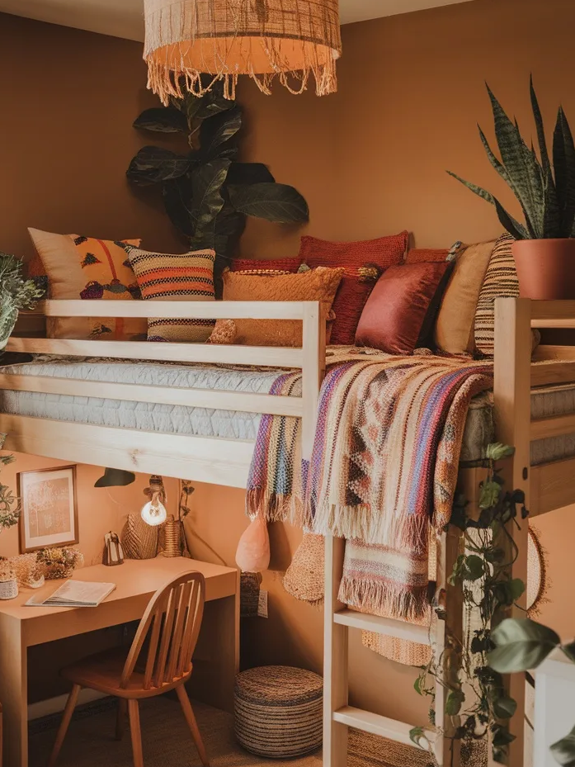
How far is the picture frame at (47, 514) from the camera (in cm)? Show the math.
Edge pixels: (47, 468), (47, 547)
Real size ≈ 34.6 cm
Size in pixels = 547 - 468 = 79 px
Focal length ≈ 950 px
Depth = focal length · real size / size in pixels = 950 · 34.6 / 79 = 416.1 cm
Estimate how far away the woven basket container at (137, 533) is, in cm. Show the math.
Edge pixels: (137, 513), (137, 559)
Real size ≈ 22.1 cm
Size in pixels = 559 - 513 = 46 px
Depth = focal length · real size / size in pixels = 950 · 22.1 / 46 = 456.4 cm
